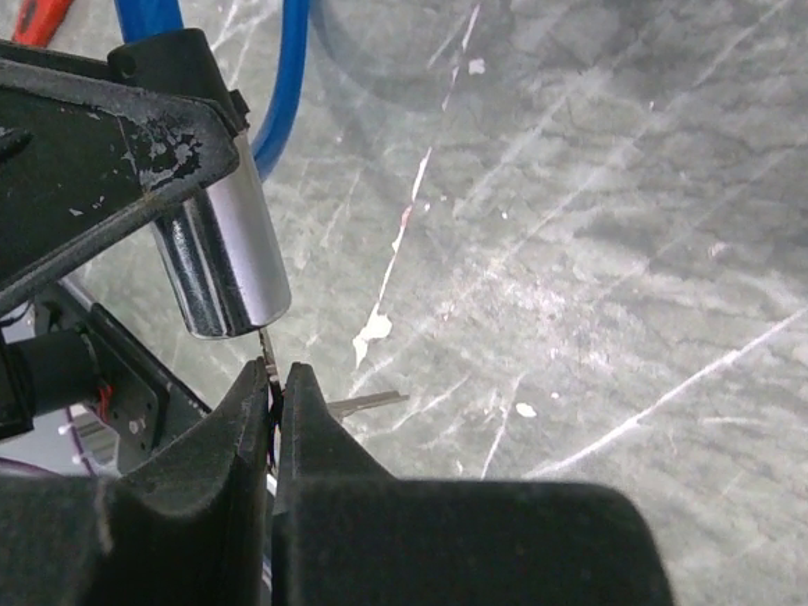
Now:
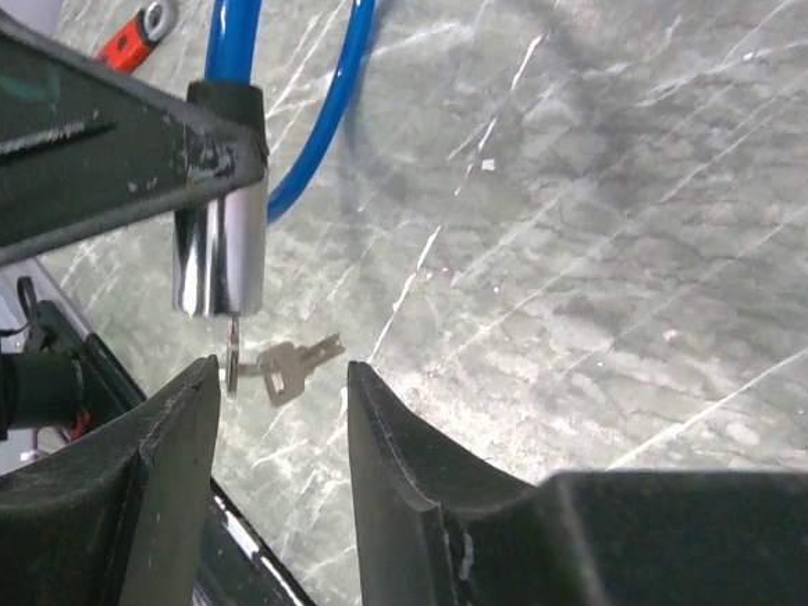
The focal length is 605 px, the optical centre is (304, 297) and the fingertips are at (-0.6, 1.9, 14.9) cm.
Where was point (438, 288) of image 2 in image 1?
[439, 220]
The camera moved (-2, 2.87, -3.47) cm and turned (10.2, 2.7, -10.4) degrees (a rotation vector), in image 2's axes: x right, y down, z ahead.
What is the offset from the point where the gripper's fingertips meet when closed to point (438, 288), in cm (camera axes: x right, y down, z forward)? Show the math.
Same point in image 1: (439, 220)
Lens distortion: small
Corrected for the turn = (439, 220) rotated by (-10.2, -2.7, 10.4) degrees = (411, 351)
Parallax in y = 351 - 288 = 63 px
Pixels from centre = 351 - 297 = 54 px
Depth = (focal length * move down - pixels from centre * move ahead) / parallax = (605 * 2.87 - 54 * (-3.47)) / 63 = (1736.35 - (-187.38)) / 63 = 1923.73 / 63 = 30.5 cm
Right of the camera = (x - centre x) * depth / focal length = (438 - 304) * 30.5 / 605 = 6.8 cm
Down from the camera = (y - centre y) * depth / focal length = (288 - 297) * 30.5 / 605 = -0.5 cm
Offset = (right, down, depth) - fingertips = (6.8, -0.5, 30.5) - (-0.6, 1.9, 14.9) = (7.4, -2.4, 15.6) cm
Is that point where the fingertips would close? no
